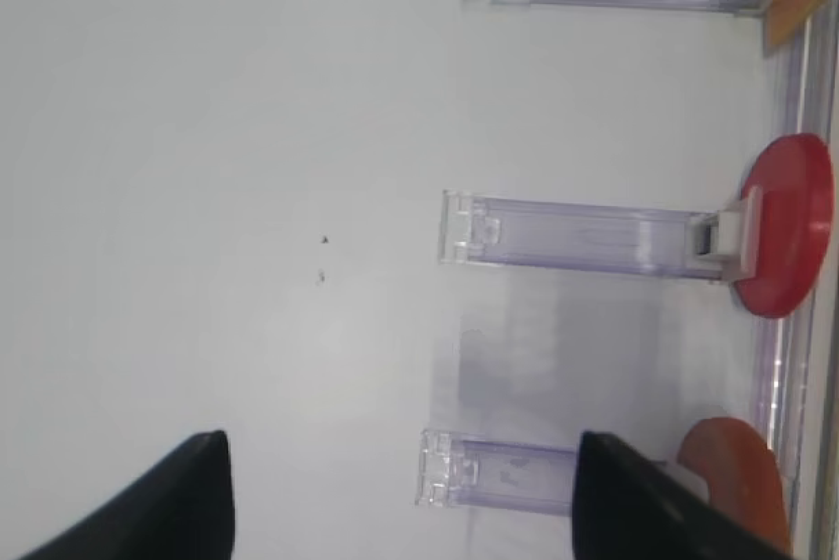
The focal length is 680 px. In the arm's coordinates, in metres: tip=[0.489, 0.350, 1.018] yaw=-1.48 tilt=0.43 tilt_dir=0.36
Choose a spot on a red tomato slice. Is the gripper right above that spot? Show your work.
Red tomato slice: pixel (788, 220)
Where the gripper would land: (450, 369)
Gap right in the picture ≈ 0.142 m
Gap up in the picture ≈ 0.065 m
Picture right, in the arm's axes = (cos(yaw), sin(yaw)) = (cos(-1.48), sin(-1.48)) = (0.091, -0.996)
Picture up, in the arm's axes = (-sin(yaw), cos(yaw)) = (0.996, 0.091)
Move = gap right · picture right + gap up · picture up = 0.142 · (0.091, -0.996) + 0.065 · (0.996, 0.091) = (0.078, -0.136) m
New position = tip + move = (0.489, 0.350) + (0.078, -0.136) = (0.567, 0.214) m
Distance to move = √(0.078² + (-0.136)²) = 0.157 m
Lined up (within 0.02 m)? 0.157 ≥ 0.02, so no
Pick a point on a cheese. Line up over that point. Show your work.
Cheese: pixel (788, 22)
Where the gripper would land: (450, 369)
Gap right in the picture ≈ 0.162 m
Gap up in the picture ≈ 0.165 m
Picture right, in the arm's axes = (cos(yaw), sin(yaw)) = (cos(-1.48), sin(-1.48)) = (0.091, -0.996)
Picture up, in the arm's axes = (-sin(yaw), cos(yaw)) = (0.996, 0.091)
Move = gap right · picture right + gap up · picture up = 0.162 · (0.091, -0.996) + 0.165 · (0.996, 0.091) = (0.179, -0.146) m
New position = tip + move = (0.489, 0.350) + (0.179, -0.146) = (0.668, 0.204) m
Distance to move = √(0.179² + (-0.146)²) = 0.231 m
Lined up before moving (within 0.02 m)? 0.231 ≥ 0.02, so no
